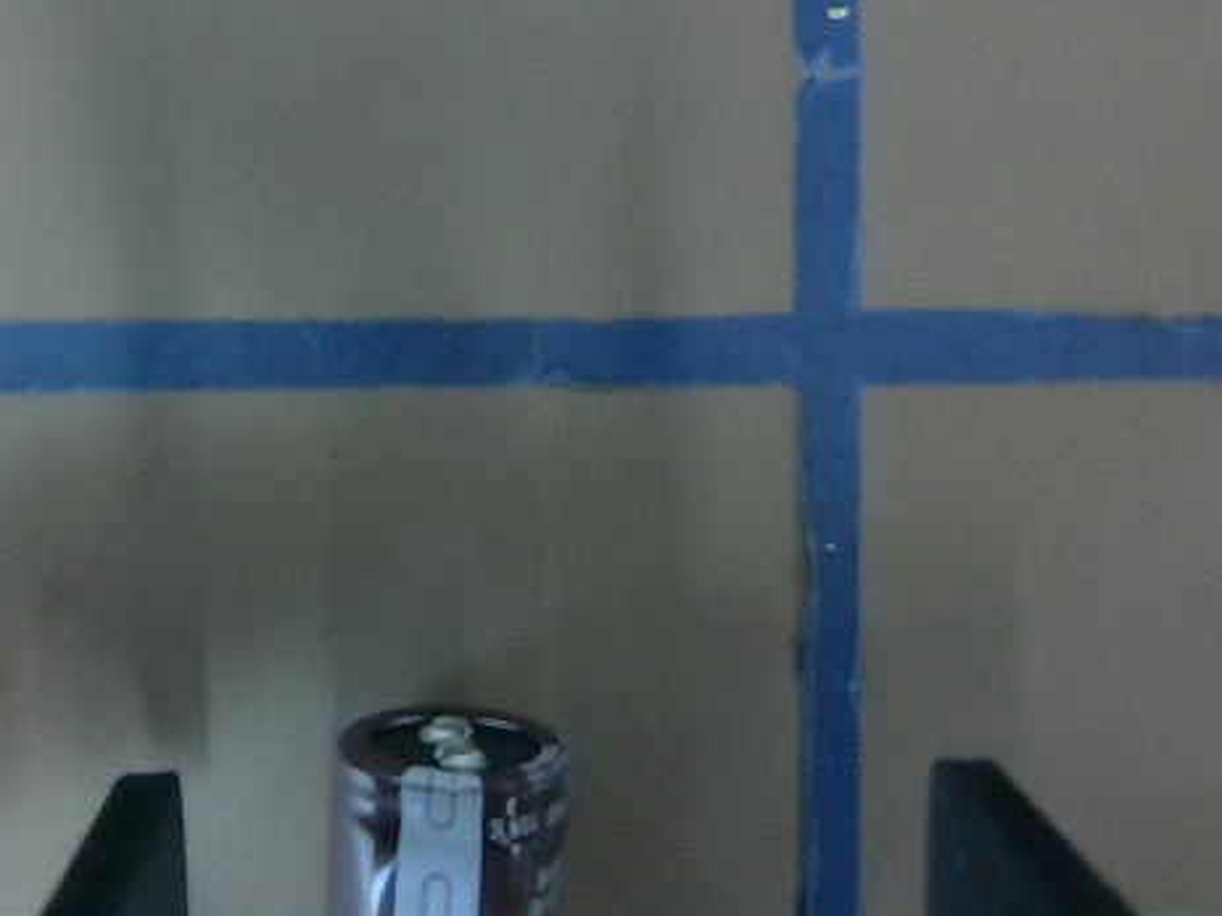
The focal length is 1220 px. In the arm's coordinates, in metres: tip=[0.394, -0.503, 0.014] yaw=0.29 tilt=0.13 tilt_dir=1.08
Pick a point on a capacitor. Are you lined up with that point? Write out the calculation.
Capacitor: pixel (452, 790)
Going straight down, the gripper lands at: (545, 796)
Offset right in the image ≈ -0.014 m
Offset up in the image ≈ 0.007 m
Image right, in the arm's axes = (cos(yaw), sin(yaw)) = (cos(0.29), sin(0.29)) = (0.958, 0.286)
Image up, in the arm's axes = (-sin(yaw), cos(yaw)) = (-0.286, 0.958)
Move = offset right · image right + offset up · image up = -0.014 · (0.958, 0.286) + 0.007 · (-0.286, 0.958) = (-0.015, 0.003) m
Target = tip + move = (0.394, -0.503) + (-0.015, 0.003) = (0.379, -0.500) m
Length of the move = √((-0.015)² + 0.003²) = 0.015 m
Lined up (within 0.02 m)? 0.015 < 0.02, so yes
